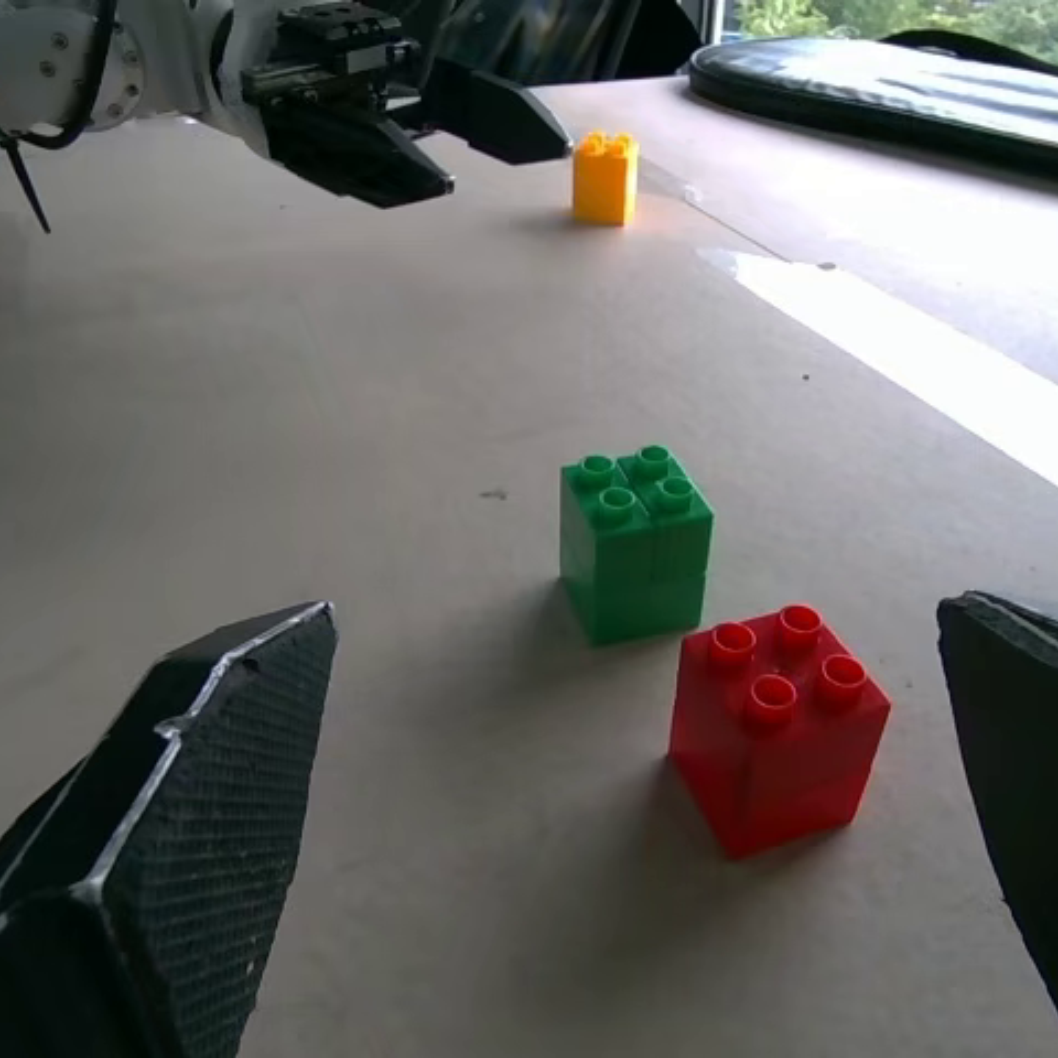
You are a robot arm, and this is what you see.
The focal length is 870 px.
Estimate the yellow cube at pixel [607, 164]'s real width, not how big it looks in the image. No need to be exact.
3 centimeters
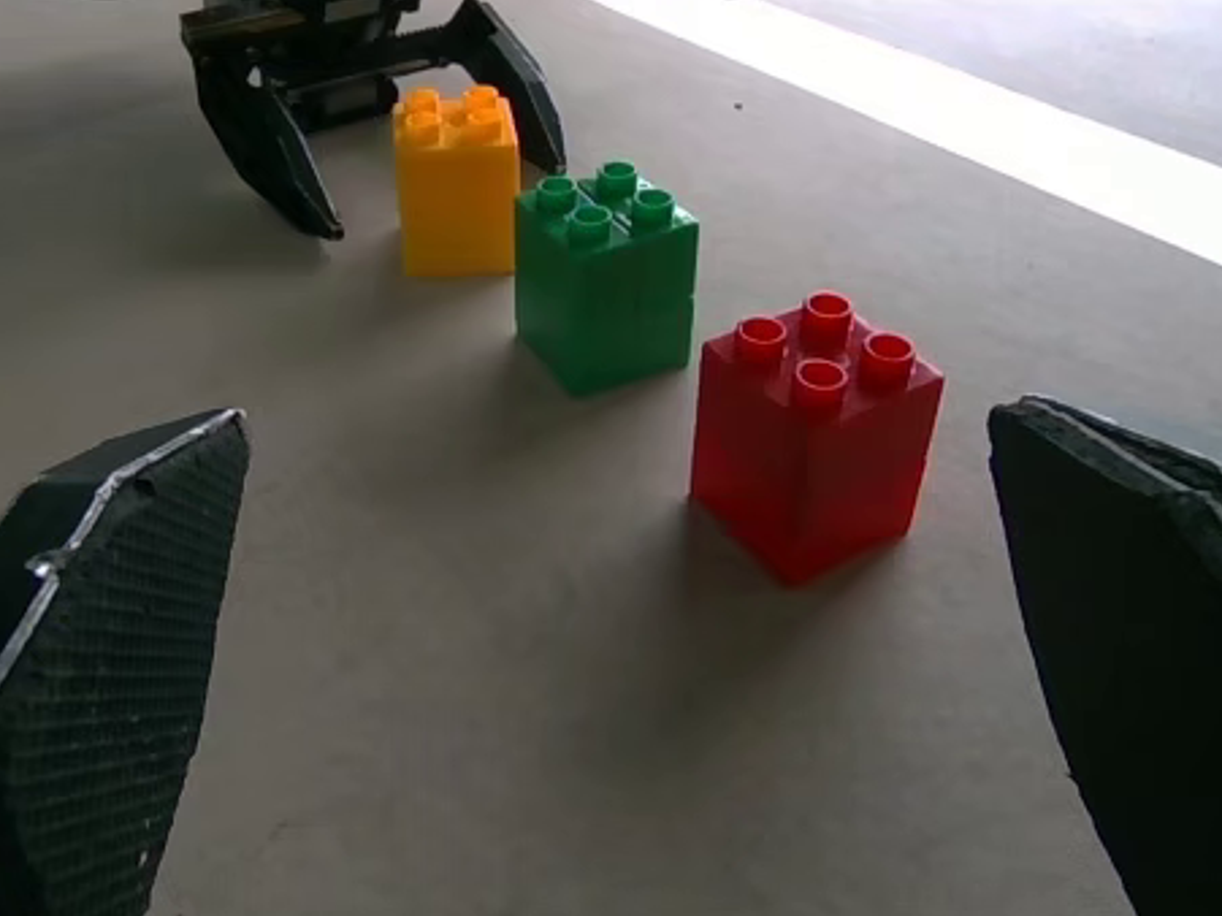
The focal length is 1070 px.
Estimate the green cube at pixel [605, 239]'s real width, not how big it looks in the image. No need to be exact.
4 centimeters
